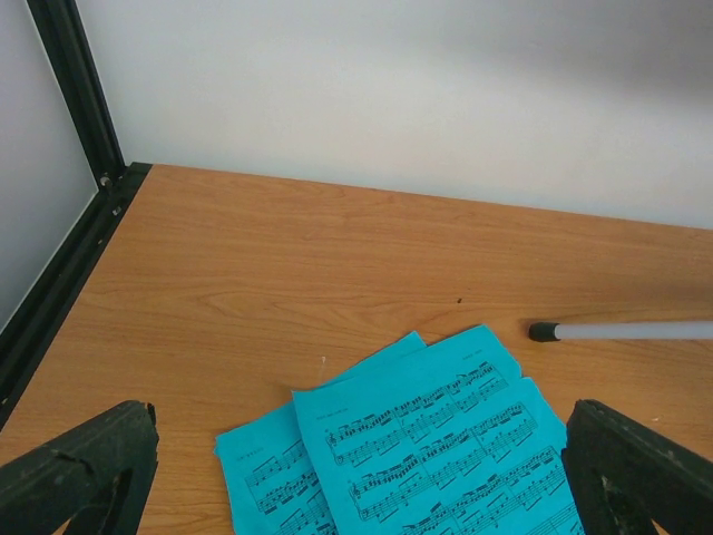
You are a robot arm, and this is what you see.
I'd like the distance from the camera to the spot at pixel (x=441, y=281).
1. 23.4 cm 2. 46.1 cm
2
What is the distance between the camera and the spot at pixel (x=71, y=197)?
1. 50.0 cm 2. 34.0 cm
1
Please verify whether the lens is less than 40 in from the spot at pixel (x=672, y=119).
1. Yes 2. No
1
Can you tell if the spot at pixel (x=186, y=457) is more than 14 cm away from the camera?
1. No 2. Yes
2
